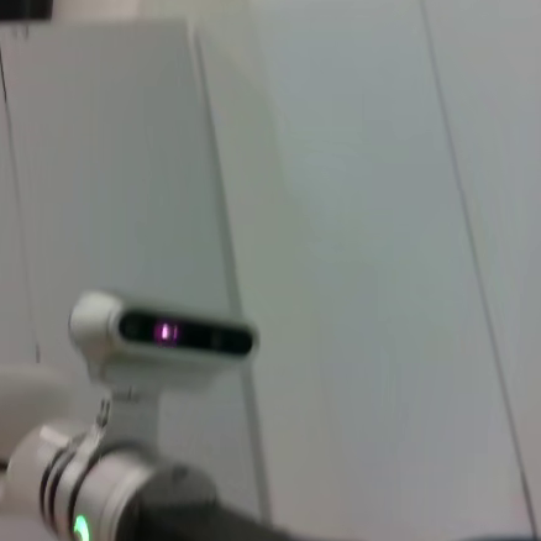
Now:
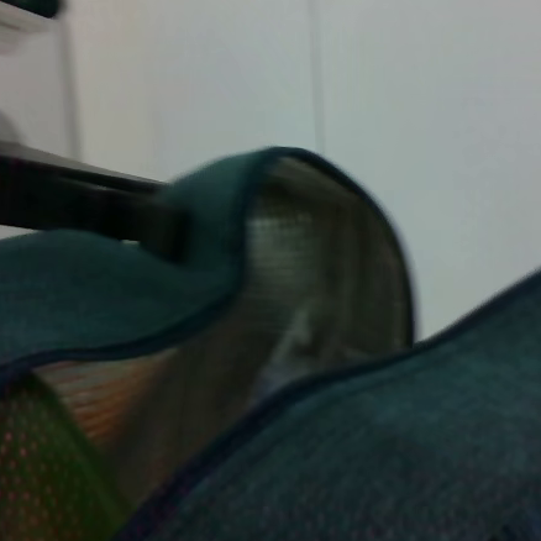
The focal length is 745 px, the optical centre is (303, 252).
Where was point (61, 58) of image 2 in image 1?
[242, 308]
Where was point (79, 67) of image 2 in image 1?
[260, 316]
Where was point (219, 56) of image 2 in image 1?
[394, 302]
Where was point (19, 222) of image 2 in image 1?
out of view
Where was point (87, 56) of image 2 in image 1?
[266, 306]
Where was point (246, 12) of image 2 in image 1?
[417, 260]
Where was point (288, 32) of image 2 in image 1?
[464, 277]
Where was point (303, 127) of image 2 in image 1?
[496, 372]
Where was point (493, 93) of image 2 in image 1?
out of view
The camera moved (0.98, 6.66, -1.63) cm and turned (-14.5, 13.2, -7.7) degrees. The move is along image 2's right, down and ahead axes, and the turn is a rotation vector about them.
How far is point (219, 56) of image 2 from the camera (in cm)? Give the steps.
Same point in image 1: (394, 302)
Lens distortion: small
Corrected for the turn = (394, 302) rotated by (14.5, -13.2, 7.7) degrees = (227, 112)
Disparity in y = 112 - 56 = 56 px
Pixels from centre = 112 - 252 = -140 px
Depth = (focal length * move down - pixels from centre * move ahead) / disparity = (745 * 6.66 - (-140) * (-1.63)) / 56 = (4961.7 - 228.2) / 56 = 4733.5 / 56 = 84.5 cm
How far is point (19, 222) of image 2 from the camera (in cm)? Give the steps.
Same point in image 1: out of view, so can't triangulate
Depth by eye ~ 29.2 cm
